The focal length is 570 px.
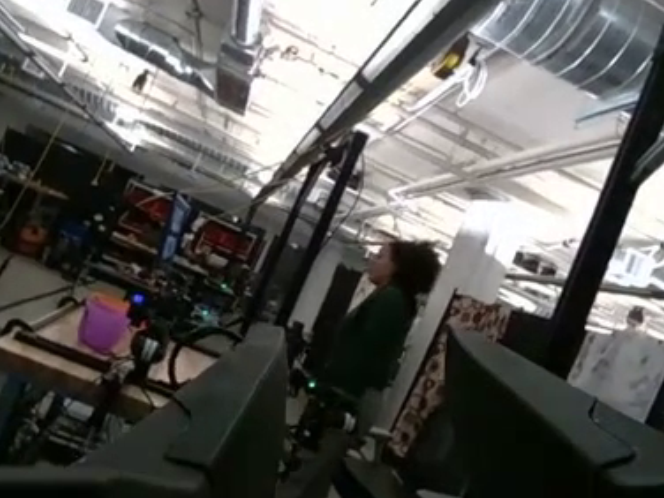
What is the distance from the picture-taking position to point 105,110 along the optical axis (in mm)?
5466

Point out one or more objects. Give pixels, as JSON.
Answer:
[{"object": "person", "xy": [375, 332]}]

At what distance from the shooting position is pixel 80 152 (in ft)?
17.95

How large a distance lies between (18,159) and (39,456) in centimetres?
390.9

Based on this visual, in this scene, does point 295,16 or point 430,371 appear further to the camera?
point 430,371

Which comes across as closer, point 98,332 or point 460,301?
point 98,332

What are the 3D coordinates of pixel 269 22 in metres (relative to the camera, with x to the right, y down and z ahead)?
(-0.444, -1.596, 4.031)

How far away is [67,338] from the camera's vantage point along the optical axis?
1905mm

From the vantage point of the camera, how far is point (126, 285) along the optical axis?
287.3cm

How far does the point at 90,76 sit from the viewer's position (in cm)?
542.3

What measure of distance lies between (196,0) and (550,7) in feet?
9.52

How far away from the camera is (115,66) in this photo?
17.805 feet

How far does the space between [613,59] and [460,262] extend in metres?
2.87

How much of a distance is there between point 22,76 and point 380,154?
11.405 ft

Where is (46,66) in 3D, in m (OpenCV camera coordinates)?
(-2.701, -1.729, 5.351)

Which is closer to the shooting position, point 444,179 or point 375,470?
point 375,470

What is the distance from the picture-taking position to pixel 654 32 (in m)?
2.37

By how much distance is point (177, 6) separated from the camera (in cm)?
448.6
